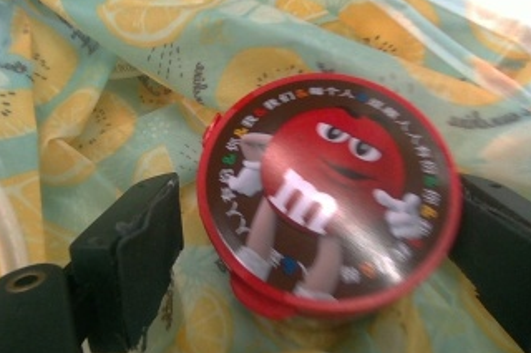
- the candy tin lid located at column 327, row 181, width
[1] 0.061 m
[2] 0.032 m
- 1
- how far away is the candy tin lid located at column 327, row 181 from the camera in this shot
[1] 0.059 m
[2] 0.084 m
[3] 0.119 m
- 2
